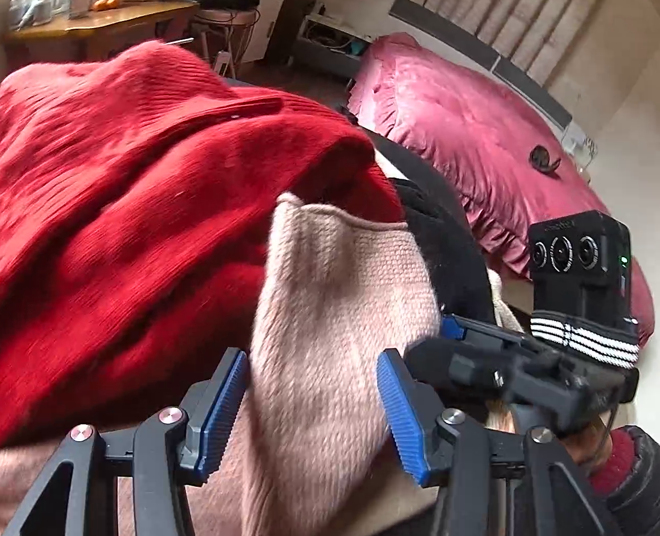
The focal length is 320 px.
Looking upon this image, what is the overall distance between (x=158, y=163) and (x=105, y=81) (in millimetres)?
95

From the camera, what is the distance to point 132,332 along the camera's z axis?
4.26 inches

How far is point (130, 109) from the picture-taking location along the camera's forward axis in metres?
0.147

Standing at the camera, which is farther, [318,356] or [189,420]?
[318,356]

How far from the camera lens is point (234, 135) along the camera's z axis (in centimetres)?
15.4

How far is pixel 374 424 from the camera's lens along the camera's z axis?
13.0 cm

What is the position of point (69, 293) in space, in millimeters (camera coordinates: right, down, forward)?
(-111, 11, 101)

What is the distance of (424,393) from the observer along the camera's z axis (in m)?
0.088

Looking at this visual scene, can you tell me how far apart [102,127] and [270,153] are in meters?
0.103

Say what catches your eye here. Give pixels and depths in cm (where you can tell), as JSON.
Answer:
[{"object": "pink ruffled cover", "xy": [468, 134]}, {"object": "cluttered wooden desk", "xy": [99, 23]}, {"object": "red knit sweater", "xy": [130, 221], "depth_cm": 11.7}]

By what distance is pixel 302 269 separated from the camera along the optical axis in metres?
0.138

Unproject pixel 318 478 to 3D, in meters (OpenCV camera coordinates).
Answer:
(-0.004, 0.089, 0.112)

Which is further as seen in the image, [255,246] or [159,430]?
[255,246]

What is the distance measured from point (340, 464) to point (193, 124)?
188 mm

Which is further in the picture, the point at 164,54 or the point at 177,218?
the point at 164,54

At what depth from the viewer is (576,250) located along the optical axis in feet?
0.392

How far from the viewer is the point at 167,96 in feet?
0.535

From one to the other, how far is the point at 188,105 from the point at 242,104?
0.116 ft
